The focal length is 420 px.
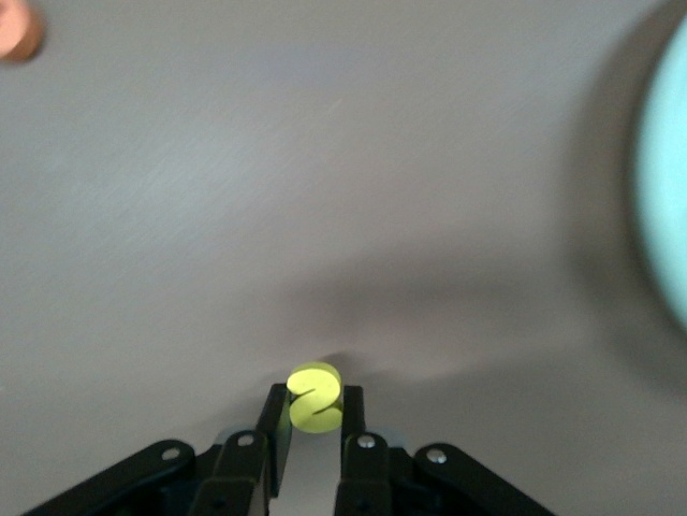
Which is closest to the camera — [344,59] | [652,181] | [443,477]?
[443,477]

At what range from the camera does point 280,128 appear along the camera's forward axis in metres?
0.174

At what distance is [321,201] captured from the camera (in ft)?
0.580

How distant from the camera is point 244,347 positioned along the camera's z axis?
0.589 feet

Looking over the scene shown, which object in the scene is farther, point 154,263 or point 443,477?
point 154,263

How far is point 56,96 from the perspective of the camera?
171mm

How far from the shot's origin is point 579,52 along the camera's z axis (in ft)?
0.572

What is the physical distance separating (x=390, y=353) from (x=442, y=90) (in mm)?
114

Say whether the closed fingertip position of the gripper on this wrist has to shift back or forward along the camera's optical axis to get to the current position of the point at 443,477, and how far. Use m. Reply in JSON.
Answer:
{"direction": "back", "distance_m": 0.063}

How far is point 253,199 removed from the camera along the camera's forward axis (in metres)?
0.176

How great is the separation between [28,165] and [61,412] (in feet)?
0.349

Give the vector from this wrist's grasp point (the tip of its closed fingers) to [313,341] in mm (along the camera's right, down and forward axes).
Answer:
(-3, -24, 16)

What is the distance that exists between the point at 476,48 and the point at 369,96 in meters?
0.049

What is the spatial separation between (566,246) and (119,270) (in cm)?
19.3

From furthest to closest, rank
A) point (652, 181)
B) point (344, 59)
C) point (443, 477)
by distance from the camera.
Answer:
1. point (344, 59)
2. point (652, 181)
3. point (443, 477)

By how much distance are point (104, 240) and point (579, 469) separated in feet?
0.767

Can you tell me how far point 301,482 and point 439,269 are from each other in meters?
0.113

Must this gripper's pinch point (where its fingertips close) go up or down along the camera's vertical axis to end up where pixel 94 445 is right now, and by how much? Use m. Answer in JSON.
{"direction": "down", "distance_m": 0.022}

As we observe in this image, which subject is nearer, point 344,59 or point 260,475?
point 260,475

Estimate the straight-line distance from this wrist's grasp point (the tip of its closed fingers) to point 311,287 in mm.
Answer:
50

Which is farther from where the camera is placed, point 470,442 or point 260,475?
point 470,442

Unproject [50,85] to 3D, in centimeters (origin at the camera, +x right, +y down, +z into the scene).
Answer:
(-12.2, -7.2, 17.0)

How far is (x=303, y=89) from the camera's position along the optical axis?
0.174 m

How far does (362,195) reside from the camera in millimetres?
177

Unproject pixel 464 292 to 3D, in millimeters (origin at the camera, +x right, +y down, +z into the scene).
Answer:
(51, 14, 181)

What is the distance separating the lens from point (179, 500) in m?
0.105

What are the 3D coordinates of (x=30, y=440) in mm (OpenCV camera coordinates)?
(-137, 78, 179)
